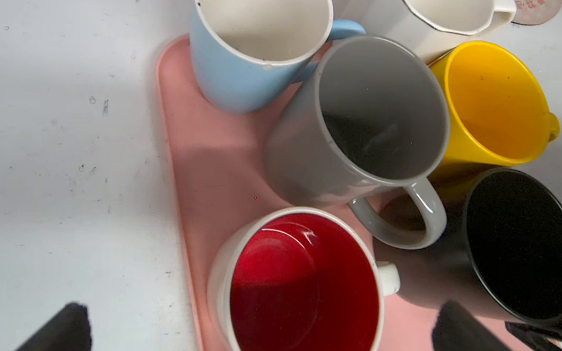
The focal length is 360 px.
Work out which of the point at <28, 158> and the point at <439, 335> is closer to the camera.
The point at <439, 335>.
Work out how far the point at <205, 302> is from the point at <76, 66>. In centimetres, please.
18.7 centimeters.
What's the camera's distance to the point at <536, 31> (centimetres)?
42.1 centimeters.
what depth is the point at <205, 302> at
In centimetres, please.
25.3 centimeters.
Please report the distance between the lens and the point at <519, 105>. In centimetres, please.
26.0 centimeters.
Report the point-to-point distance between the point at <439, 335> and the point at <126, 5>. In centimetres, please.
29.8 centimeters.
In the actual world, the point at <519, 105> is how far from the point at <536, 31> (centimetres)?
23.7 centimeters.
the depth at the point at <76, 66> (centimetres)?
25.5 centimeters.
